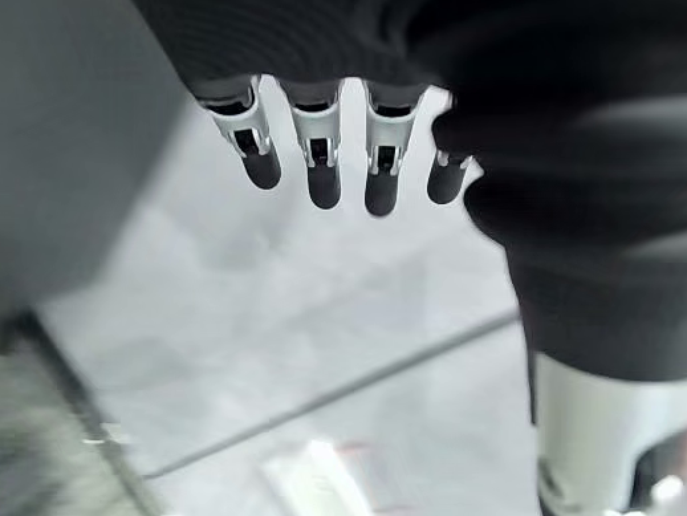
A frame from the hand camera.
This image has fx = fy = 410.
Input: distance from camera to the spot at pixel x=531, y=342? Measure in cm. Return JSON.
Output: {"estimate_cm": 8.2}
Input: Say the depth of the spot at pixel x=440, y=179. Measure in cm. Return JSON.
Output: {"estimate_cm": 17.2}
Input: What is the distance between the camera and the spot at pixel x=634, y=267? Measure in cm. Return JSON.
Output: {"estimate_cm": 5.7}
